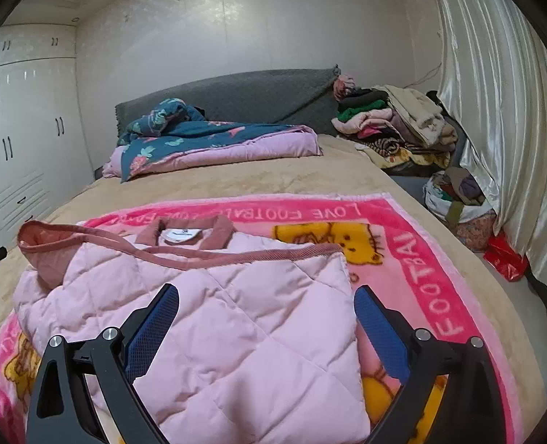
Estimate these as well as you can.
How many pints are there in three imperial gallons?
24 pints

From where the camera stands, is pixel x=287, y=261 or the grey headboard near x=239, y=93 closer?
Pixel x=287, y=261.

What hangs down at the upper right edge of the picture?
It is a pale curtain.

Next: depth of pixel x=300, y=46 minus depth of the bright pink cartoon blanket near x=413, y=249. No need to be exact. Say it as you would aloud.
One hundred twenty-one centimetres.

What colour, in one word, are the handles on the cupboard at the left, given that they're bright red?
Black

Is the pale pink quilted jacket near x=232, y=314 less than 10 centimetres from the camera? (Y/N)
N.

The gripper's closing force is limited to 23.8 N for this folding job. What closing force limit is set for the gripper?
The closing force limit is 23.8 N.

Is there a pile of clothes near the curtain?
Yes, there is.

